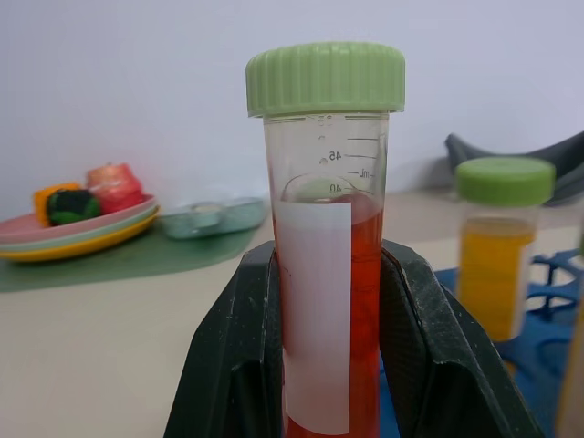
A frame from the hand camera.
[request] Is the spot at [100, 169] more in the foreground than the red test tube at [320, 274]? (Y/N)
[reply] N
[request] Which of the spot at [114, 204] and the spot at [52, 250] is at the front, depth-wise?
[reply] the spot at [52, 250]
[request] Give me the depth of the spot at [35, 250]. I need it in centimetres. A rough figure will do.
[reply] 39 cm
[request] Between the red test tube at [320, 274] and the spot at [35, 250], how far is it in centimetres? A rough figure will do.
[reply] 43 cm
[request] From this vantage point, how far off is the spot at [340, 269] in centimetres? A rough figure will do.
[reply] 7 cm
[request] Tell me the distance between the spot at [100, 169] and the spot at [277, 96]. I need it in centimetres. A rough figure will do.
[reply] 51 cm
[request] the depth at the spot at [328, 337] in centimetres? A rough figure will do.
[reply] 8 cm
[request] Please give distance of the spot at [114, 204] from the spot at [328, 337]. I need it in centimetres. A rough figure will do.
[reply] 48 cm
